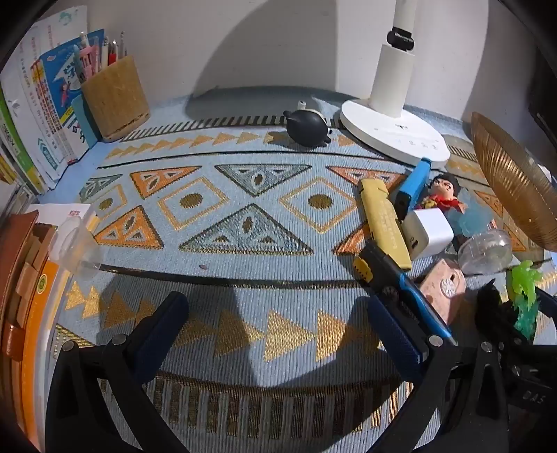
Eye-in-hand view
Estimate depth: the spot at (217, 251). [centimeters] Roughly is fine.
13
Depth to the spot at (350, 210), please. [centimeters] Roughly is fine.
15
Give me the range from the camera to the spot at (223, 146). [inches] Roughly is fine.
8
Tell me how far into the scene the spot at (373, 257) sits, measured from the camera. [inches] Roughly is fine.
4
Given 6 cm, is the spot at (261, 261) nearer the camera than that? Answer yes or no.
no
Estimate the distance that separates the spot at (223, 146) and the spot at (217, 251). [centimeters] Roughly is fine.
13
